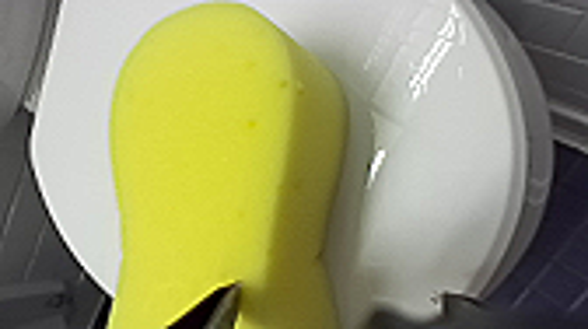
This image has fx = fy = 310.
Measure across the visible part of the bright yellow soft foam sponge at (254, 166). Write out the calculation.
Real size ≈ 11.7 cm
Edge pixels: (116, 165), (336, 168)
Size in pixels = sqrt((336 - 116)^2 + (168 - 165)^2) = 220 px
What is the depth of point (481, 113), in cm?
13.2
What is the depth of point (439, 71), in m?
0.141
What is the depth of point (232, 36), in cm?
13.3
